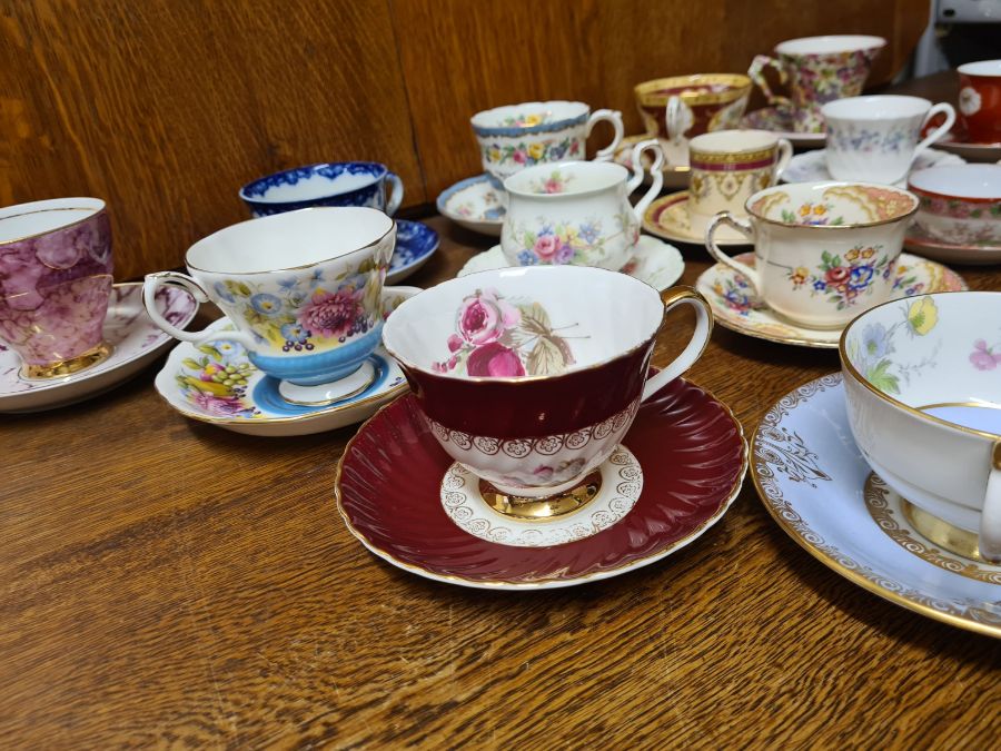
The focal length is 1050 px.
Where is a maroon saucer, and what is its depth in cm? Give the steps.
Pixel: (645, 535)
Opposite edges: (342, 515), (742, 478)
Span in the image = √((742 - 342)² + (515 - 478)²) = 402 px
Actual span ≈ 14.9 cm
Distance = focal length × actual span / span in the image = 1050 × 14.9 / 402 = 38.9 cm
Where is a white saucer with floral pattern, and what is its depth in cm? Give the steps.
Pixel: (782, 330)
Opposite edges: (713, 308), (962, 279)
Span in the image = √((962 - 713)² + (308 - 279)²) = 251 px
Actual span ≈ 12.3 cm
Distance = focal length × actual span / span in the image = 1050 × 12.3 / 251 = 51.5 cm
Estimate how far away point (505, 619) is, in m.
0.359
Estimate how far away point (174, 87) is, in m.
0.624
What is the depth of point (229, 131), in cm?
65.2
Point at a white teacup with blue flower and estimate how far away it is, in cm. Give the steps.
Pixel: (295, 296)
Opposite edges: (150, 274), (379, 307)
Span in the image = √((379 - 150)² + (307 - 274)²) = 231 px
Actual span ≈ 10.5 cm
Distance = focal length × actual span / span in the image = 1050 × 10.5 / 231 = 47.7 cm
